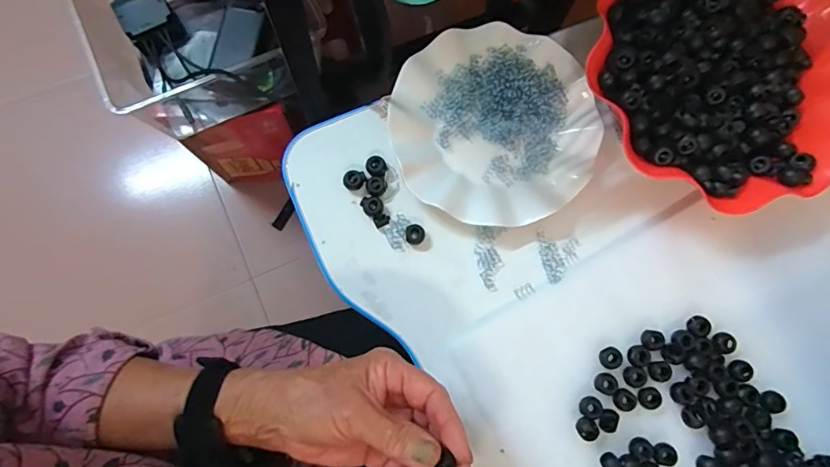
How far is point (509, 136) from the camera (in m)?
0.408
